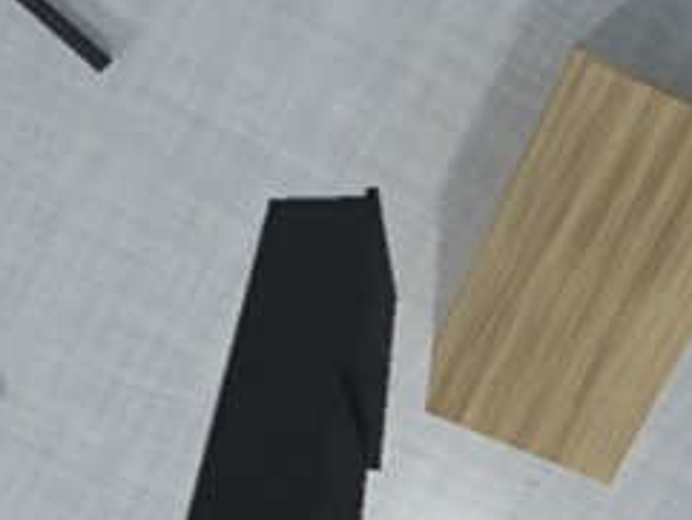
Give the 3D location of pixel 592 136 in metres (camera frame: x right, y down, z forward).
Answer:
(0.047, -0.023, 0.156)

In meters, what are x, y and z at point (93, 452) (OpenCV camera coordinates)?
(-0.061, 0.047, 0.235)

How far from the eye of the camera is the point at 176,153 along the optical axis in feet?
0.671

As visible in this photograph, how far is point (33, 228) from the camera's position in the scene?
0.216 metres

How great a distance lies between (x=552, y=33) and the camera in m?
0.181

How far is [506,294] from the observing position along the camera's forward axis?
0.170 meters

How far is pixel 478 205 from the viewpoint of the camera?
19.8cm

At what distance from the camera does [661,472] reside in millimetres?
216

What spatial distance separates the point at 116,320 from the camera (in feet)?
0.727

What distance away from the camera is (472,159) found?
194 millimetres
